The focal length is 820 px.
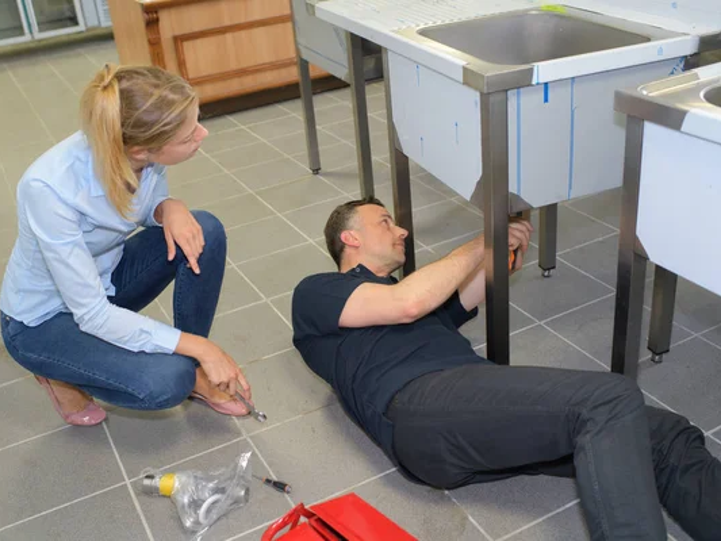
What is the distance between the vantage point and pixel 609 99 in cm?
171

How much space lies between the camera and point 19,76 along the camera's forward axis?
17.6ft

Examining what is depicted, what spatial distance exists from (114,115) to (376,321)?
2.03 ft

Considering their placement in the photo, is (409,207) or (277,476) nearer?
(277,476)

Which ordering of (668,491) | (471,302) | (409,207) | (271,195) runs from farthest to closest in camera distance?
(271,195) → (409,207) → (471,302) → (668,491)

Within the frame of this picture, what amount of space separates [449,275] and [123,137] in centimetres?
69

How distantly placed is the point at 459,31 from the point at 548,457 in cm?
108

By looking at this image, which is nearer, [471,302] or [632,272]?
[632,272]

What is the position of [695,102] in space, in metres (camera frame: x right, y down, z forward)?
(0.54, -0.27, 1.35)

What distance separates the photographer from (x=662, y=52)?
1.66 metres

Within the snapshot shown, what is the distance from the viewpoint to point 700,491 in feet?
4.74

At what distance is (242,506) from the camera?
65.2 inches

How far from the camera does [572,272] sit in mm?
2417

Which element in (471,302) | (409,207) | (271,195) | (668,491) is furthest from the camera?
(271,195)

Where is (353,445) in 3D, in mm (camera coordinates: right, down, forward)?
(-15, 383, 1801)

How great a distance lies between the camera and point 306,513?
4.62ft

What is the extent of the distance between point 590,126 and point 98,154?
989mm

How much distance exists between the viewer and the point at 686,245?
4.66 feet

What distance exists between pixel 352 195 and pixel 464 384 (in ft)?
5.44

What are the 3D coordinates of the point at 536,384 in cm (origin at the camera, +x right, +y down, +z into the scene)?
(31, 20, 144)

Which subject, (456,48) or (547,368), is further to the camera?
(456,48)

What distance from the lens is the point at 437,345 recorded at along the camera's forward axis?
166cm

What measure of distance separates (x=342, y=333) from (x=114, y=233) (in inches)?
20.7
